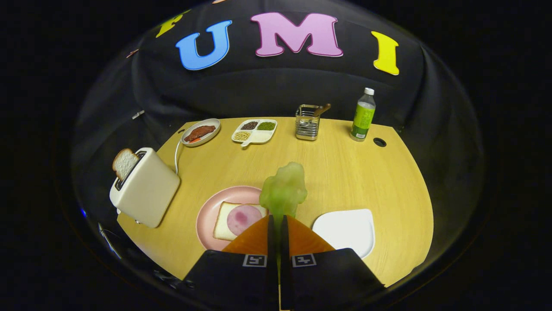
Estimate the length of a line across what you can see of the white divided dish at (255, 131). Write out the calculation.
Physical span ≈ 18.3 cm
Edge pixels: (231, 136), (275, 127)
Span in the image = √((275 − 231)² + (136 − 127)²) = 45 px
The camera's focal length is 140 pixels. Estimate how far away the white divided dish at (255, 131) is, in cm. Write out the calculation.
Depth = focal length × physical span / span in the image = 140 × 18.3 / 45 = 56.9 cm
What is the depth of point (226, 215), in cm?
26.9
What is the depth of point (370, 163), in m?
0.382
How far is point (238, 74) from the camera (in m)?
0.523
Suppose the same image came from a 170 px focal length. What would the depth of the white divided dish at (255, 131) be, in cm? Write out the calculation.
Depth = focal length × physical span / span in the image = 170 × 18.3 / 45 = 69.1 cm
